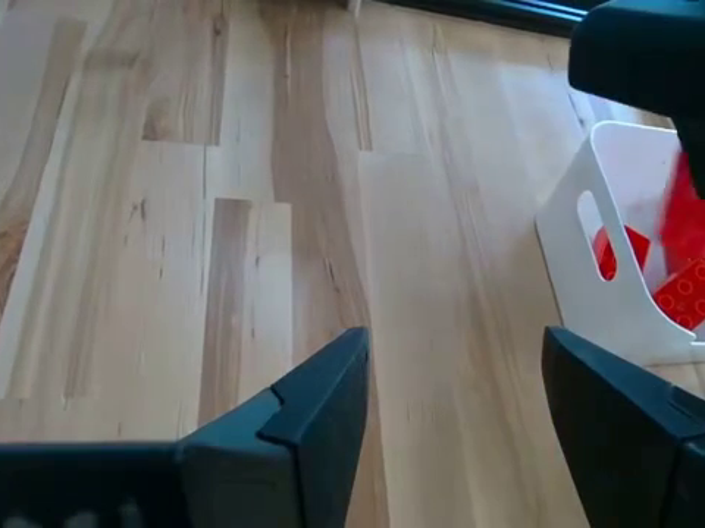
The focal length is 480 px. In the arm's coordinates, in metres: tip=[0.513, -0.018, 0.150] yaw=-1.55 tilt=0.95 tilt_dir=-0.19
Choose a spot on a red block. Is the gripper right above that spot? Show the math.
Red block: pixel (692, 295)
Where the gripper would land: (353, 461)
Offset right in the picture ≈ 0.227 m
Offset up in the picture ≈ 0.116 m
Picture right, in the arm's axes = (cos(yaw), sin(yaw)) = (cos(-1.55), sin(-1.55)) = (0.021, -1.000)
Picture up, in the arm's axes = (-sin(yaw), cos(yaw)) = (1.000, 0.021)
Move = offset right × picture right + offset up × picture up = 0.227 × (0.021, -1.000) + 0.116 × (1.000, 0.021) = (0.121, -0.225) m
Goal = tip + move = (0.513, -0.018) + (0.121, -0.225) = (0.634, -0.243) m
Distance to move = √(0.121² + (-0.225)²) = 0.255 m
Lined up (within 0.02 m)? 0.255 ≥ 0.02, so no
